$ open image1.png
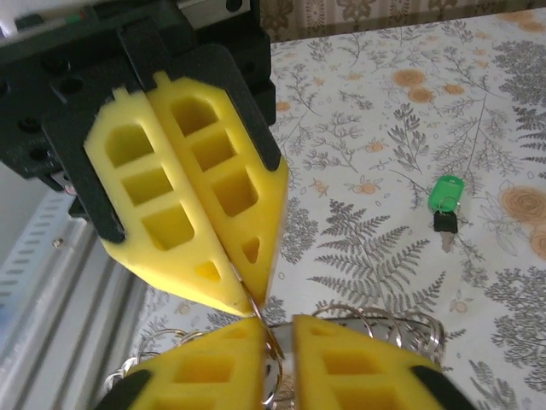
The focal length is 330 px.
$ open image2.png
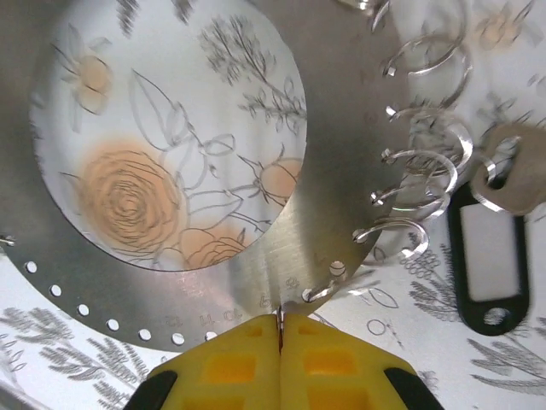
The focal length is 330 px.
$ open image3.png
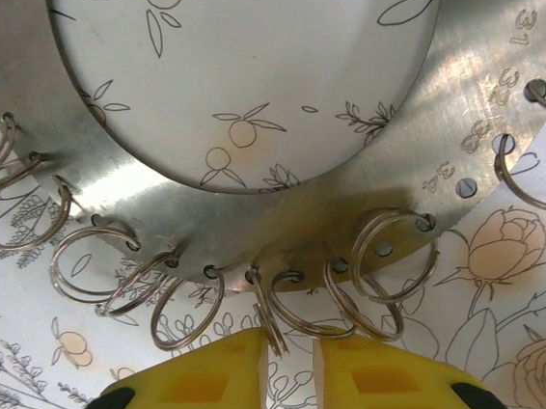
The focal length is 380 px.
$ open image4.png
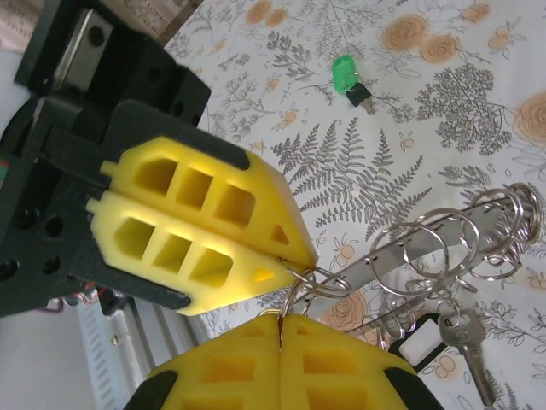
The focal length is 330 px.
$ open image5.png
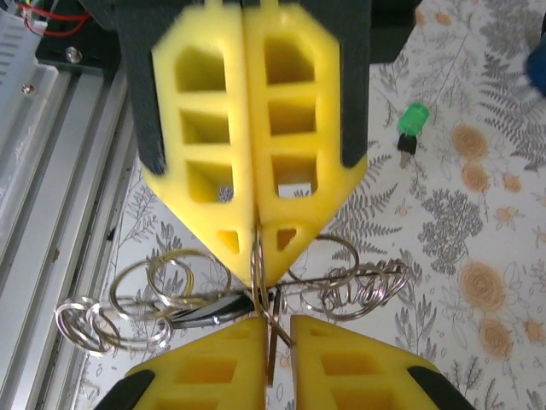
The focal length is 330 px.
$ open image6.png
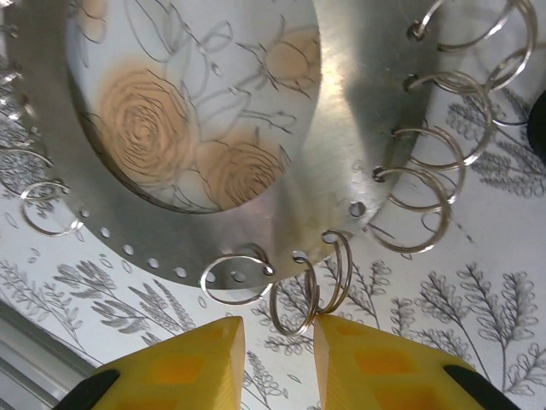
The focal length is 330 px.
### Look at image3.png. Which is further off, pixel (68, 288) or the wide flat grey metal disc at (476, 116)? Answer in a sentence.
Of the two, pixel (68, 288) and the wide flat grey metal disc at (476, 116), the farther is pixel (68, 288).

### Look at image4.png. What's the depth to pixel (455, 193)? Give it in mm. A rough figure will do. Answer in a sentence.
The distance between the lens and pixel (455, 193) is 235 millimetres.

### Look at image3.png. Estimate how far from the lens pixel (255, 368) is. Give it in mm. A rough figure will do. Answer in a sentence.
Measured from the camera, pixel (255, 368) is 71 millimetres away.

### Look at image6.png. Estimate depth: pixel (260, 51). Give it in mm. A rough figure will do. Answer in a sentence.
Pixel (260, 51) appears at a camera distance of 94 millimetres.

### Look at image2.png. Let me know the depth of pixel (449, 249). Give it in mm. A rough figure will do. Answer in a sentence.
The camera depth at pixel (449, 249) is 103 millimetres.

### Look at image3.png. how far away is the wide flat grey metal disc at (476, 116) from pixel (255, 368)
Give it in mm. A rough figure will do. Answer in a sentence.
Between pixel (255, 368) and the wide flat grey metal disc at (476, 116), the distance is 69 millimetres.

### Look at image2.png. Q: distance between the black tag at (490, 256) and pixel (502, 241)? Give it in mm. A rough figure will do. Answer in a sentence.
In the real scene, the black tag at (490, 256) and pixel (502, 241) are separated by 6 millimetres, point to point.

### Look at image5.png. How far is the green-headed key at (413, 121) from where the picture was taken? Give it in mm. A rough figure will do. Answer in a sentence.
The range from the camera to the green-headed key at (413, 121) is 331 millimetres.

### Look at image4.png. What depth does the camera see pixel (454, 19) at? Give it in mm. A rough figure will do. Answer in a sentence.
The camera is separated from pixel (454, 19) by 283 millimetres.

